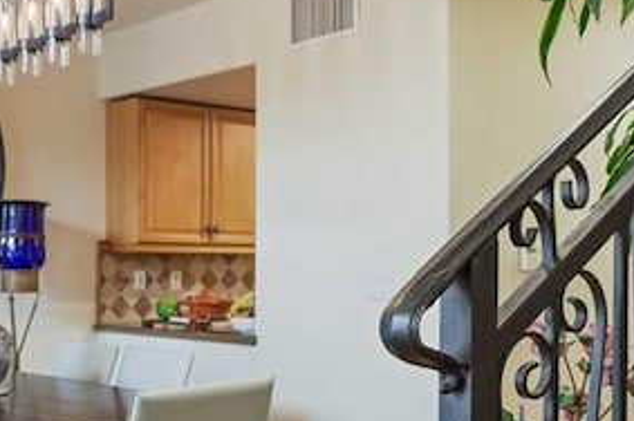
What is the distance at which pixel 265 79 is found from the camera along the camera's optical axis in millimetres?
4619

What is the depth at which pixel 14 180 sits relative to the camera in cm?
545

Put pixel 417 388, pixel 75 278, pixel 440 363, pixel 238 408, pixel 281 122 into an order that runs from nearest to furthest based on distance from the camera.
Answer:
pixel 440 363
pixel 238 408
pixel 417 388
pixel 281 122
pixel 75 278

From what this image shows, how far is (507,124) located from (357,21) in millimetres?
733

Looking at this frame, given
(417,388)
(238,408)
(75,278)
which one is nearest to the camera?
(238,408)

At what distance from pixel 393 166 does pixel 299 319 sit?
0.82 meters

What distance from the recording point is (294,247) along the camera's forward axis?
4.42 meters

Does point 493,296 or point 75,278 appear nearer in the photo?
point 493,296

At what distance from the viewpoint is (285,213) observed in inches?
177

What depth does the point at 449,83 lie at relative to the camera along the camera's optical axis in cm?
380

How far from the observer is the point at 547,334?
1122 millimetres

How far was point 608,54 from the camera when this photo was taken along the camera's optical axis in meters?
4.44

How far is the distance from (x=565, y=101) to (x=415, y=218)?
2.87 ft

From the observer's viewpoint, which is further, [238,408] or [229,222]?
[229,222]

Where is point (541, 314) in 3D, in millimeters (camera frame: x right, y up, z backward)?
(241, -113, -1106)

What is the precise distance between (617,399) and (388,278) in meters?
2.79

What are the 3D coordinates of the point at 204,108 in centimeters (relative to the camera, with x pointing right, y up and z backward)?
(-63, 57, -587)

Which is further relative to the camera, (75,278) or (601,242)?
(75,278)

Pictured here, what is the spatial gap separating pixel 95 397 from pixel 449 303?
2.74 metres

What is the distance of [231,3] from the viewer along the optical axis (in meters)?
4.84

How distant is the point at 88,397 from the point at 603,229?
9.04 ft

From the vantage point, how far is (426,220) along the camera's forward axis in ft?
12.5

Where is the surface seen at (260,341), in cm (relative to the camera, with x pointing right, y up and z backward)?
(-25, -58, -456)
